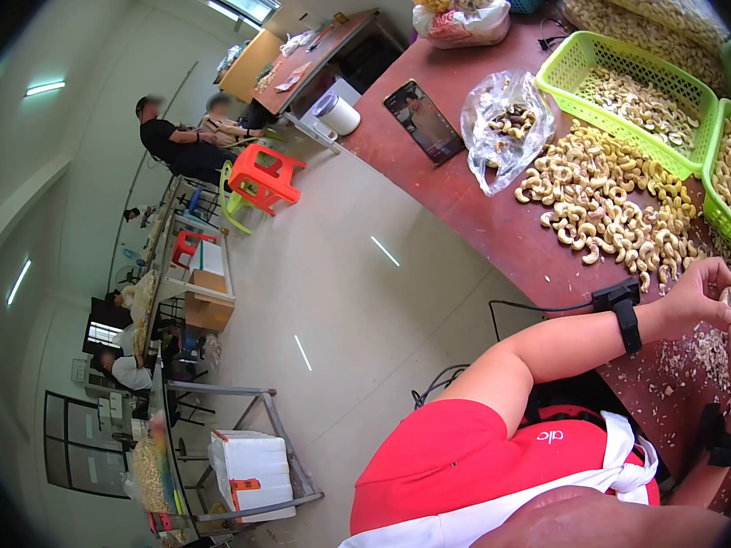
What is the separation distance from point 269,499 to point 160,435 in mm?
598

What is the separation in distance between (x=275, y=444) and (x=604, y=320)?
1393mm

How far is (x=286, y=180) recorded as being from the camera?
6.227 feet

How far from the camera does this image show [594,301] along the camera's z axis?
0.26 m

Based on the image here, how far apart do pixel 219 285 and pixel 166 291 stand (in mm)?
596

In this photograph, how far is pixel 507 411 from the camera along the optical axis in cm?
21.8

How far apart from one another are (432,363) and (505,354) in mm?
741

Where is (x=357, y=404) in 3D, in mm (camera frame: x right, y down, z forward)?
(-42, 590, 1178)

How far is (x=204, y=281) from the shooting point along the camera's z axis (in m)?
2.19

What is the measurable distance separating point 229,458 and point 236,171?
1760 millimetres

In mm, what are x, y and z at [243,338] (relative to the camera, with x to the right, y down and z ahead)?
(-953, 499, 2009)

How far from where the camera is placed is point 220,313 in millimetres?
2165

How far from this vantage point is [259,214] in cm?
230.1

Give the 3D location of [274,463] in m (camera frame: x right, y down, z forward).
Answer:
(-0.450, 0.909, 1.082)

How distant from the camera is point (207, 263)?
2.46 meters

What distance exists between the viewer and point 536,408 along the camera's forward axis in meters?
0.35

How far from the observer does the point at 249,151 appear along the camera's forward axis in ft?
5.55

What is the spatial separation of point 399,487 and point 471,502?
0.05 m
